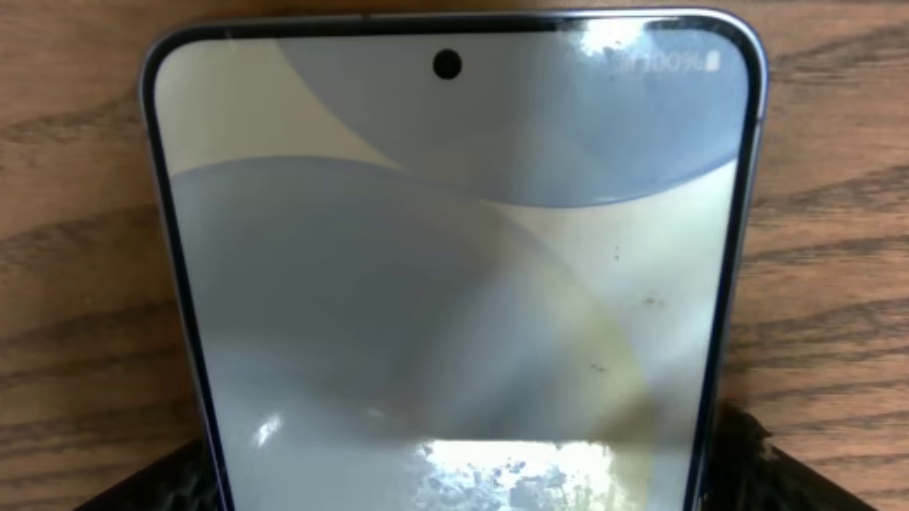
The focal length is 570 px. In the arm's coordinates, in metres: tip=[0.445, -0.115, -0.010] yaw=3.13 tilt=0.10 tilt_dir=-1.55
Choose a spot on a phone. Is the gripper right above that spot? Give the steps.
Phone: pixel (454, 181)
Where the gripper would land: (447, 466)
Offset right in the image ≈ 0.000 m
Offset up in the image ≈ 0.050 m
Image right, in the arm's axes = (cos(yaw), sin(yaw)) = (cos(3.13), sin(3.13)) = (-1.000, 0.012)
Image up, in the arm's axes = (-sin(yaw), cos(yaw)) = (-0.012, -1.000)
Move = offset right × image right + offset up × image up = 0.000 × (-1.000, 0.012) + 0.050 × (-0.012, -1.000) = (-0.001, -0.050) m
Target = tip + move = (0.445, -0.115) + (-0.001, -0.050) = (0.444, -0.165) m
Length of the move = √((-0.001)² + (-0.050)²) = 0.050 m
Lined up (within 0.02 m)? 0.050 ≥ 0.02, so no
